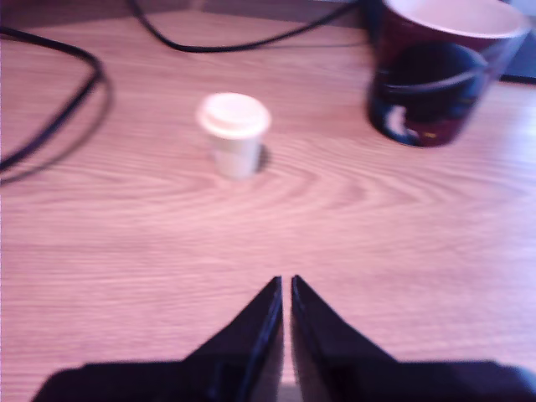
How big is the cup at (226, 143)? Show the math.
Real size ≈ 4.7 cm
Opposite edges: (219, 171), (240, 94)
Apparent size = √((240 - 219)² + (171 - 94)²) = 80 px
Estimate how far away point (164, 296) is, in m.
0.172
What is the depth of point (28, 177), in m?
0.219
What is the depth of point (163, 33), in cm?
36.9
